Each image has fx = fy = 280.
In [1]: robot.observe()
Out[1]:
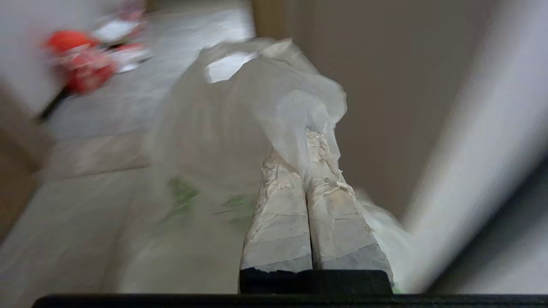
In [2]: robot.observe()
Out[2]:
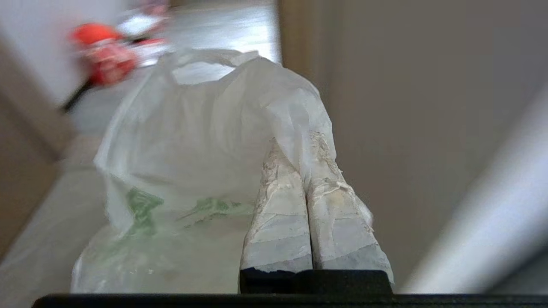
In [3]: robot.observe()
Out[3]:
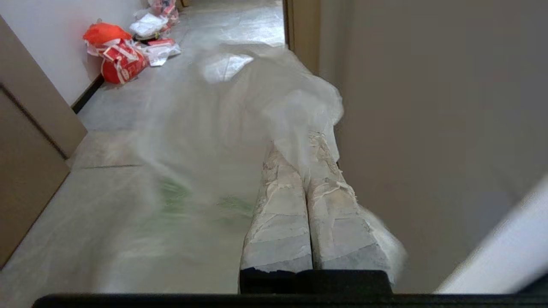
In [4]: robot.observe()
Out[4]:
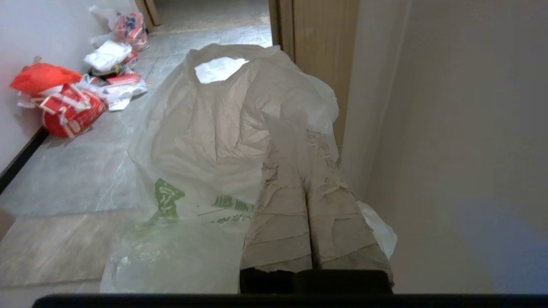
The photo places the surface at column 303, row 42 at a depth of 34cm.
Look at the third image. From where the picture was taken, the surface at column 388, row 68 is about 48cm away.
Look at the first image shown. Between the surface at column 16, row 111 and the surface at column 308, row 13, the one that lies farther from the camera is the surface at column 16, row 111.
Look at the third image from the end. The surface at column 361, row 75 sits 59cm from the camera.
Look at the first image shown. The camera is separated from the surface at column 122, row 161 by 118cm.
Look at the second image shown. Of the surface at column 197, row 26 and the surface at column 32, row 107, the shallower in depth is the surface at column 32, row 107.
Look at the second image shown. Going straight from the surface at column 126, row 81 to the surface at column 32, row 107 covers 62cm.
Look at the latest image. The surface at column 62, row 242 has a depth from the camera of 92cm.
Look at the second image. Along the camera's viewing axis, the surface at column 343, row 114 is 73cm out.
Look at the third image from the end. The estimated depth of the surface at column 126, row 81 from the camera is 165cm.
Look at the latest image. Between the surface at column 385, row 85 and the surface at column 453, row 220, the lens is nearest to the surface at column 453, row 220.
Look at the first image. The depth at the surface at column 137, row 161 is 117cm.
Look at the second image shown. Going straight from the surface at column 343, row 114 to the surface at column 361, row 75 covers 15cm.
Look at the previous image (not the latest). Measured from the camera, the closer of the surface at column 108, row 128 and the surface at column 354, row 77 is the surface at column 354, row 77.
